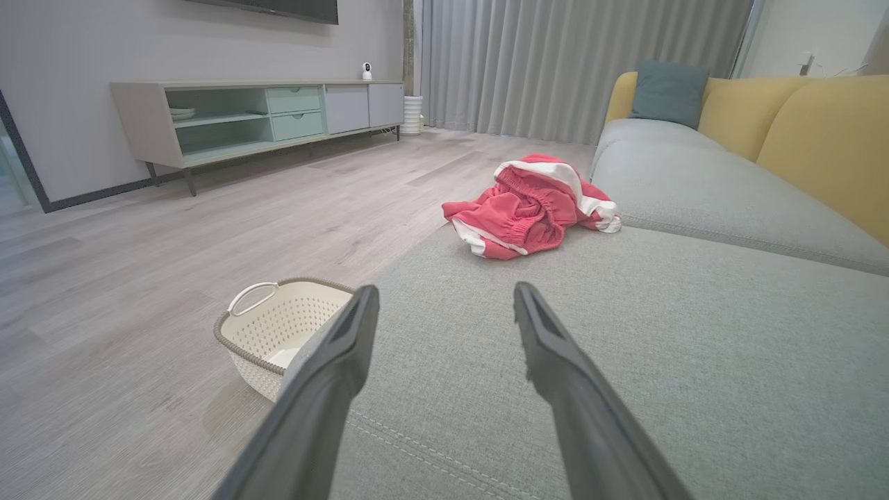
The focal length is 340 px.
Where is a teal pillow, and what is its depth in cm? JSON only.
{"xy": [668, 99], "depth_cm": 231.4}
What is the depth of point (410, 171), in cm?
221.3
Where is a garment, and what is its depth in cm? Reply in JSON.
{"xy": [510, 224], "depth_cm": 39.8}
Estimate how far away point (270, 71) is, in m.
2.19
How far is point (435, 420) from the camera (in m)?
0.24
